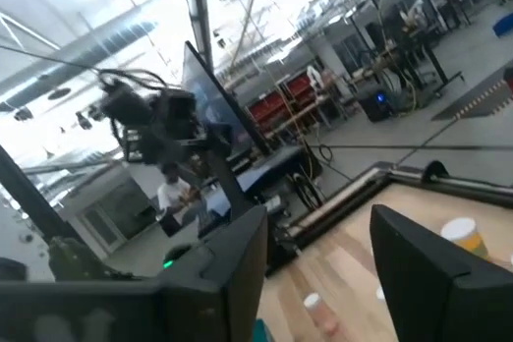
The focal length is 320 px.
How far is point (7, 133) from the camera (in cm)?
423.9
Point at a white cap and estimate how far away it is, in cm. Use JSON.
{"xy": [456, 230], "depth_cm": 43.2}
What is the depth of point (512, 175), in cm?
222.2
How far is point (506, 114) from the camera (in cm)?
318.2
